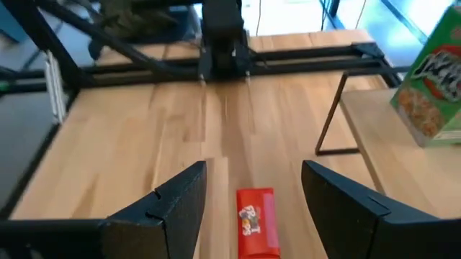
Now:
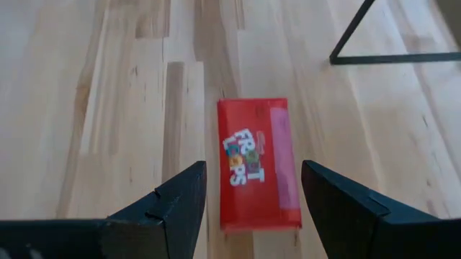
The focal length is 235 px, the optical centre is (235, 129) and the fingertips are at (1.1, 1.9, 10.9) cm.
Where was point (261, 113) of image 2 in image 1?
[258, 197]
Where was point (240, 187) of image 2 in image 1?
[247, 236]
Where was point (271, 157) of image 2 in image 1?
[263, 220]
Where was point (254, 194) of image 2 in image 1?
[254, 239]
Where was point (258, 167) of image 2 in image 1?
[257, 226]
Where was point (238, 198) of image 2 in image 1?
[246, 242]
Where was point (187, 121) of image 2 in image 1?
[217, 198]
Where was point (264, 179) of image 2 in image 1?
[260, 232]
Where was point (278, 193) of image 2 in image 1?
[267, 239]
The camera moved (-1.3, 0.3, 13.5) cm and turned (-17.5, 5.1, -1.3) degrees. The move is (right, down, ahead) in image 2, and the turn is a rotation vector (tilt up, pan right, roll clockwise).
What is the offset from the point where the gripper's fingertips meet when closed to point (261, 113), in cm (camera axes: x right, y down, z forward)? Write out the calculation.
Same point in image 1: (258, 197)
Lens distortion: small
Corrected for the turn = (258, 197) rotated by (17.5, -5.1, 1.3) degrees = (236, 123)
Parallax in x = 236 - 261 = -25 px
Pixels from centre = 236 - 235 = 1 px
Depth = (focal length · move right - pixels from centre · move ahead) / parallax = (235 · (-1.3) - 1 · 13.5) / (-25) = (-305.5 - 13.5) / (-25) = -319 / (-25) = 12.8 cm
Right of the camera = (x - centre x) · depth / focal length = (261 - 235) · 12.8 / 235 = 1.4 cm
Down from the camera = (y - centre y) · depth / focal length = (113 - 129) · 12.8 / 235 = -0.9 cm
From the fingertips = (right, down, depth) - fingertips = (1.4, -0.9, 12.8) - (1.1, 1.9, 10.9) = (0.3, -2.8, 1.9) cm
Between the fingers? no
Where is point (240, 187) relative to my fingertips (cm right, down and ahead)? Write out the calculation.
Same point in image 1: (247, 236)
Lens distortion: small
Corrected for the turn = (247, 236) rotated by (17.5, -5.1, 1.3) degrees = (224, 158)
Parallax in y = 158 - 187 = -29 px
Pixels from centre = 158 - 129 = 29 px
Depth = (focal length · move down - pixels from centre · move ahead) / parallax = (235 · 0.3 - 29 · 13.5) / (-29) = (70.5 - 391.5) / (-29) = -321 / (-29) = 11.1 cm
Right of the camera = (x - centre x) · depth / focal length = (240 - 235) · 11.1 / 235 = 0.2 cm
Down from the camera = (y - centre y) · depth / focal length = (187 - 129) · 11.1 / 235 = 2.7 cm
From the fingertips = (right, down, depth) - fingertips = (0.2, 2.7, 11.1) - (1.1, 1.9, 10.9) = (-0.9, 0.8, 0.2) cm
Between the fingers? yes
